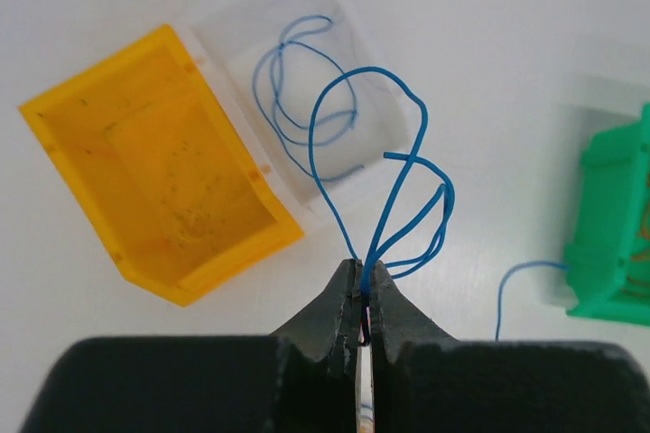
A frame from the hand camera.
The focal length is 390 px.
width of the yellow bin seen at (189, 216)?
Approximately 0.118m.
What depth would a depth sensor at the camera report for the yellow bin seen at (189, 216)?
Approximately 0.343m.
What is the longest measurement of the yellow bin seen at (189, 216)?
Approximately 0.177m.
